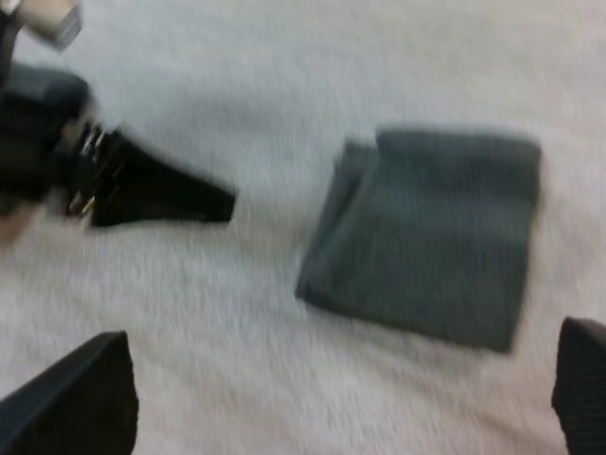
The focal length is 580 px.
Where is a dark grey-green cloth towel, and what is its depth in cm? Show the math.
Pixel: (419, 245)
Endpoints: (328, 200), (527, 250)
Size in pixels = √((527 - 328)² + (250 - 200)²) = 205 px
Physical size ≈ 15.1 cm
Depth = focal length · physical size / size in pixels = 580 · 15.1 / 205 = 42.7 cm
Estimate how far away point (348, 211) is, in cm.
44.7
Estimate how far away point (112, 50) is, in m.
0.568
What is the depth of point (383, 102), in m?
0.472
